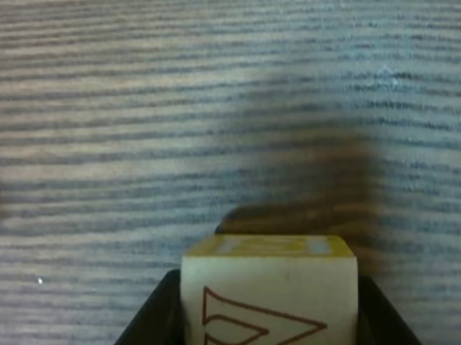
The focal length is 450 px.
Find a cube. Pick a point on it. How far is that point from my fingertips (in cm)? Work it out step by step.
Where the fingertips would meet: pixel (285, 298), depth ≈ 9.5 cm
Cube: pixel (269, 285), depth ≈ 7.3 cm
Forward = object depth − fingertip depth = 7.3 − 9.5 = -2.2 cm
Right of the fingertips ≈ -0.2 cm
Down from the fingertips ≈ -1.0 cm
Total distance = √(forward² + right² + down²) = √((-2.2)² + (-0.2)² + (-1.0)²) = 2.4 cm
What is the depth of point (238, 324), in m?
0.072
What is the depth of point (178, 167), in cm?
10.5
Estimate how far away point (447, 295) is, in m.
0.098
